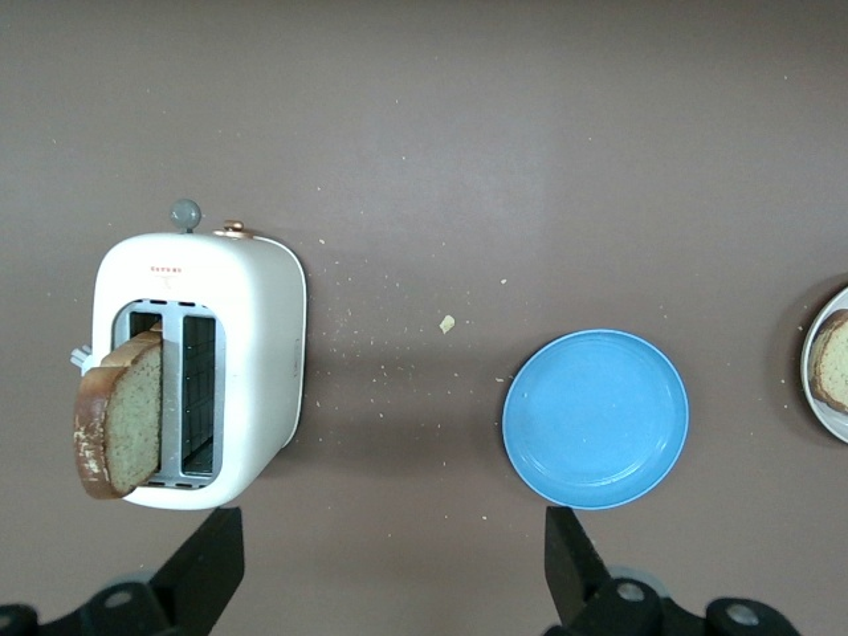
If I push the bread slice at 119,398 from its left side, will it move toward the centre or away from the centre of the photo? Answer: toward the centre
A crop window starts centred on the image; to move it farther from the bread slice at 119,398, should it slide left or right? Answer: right
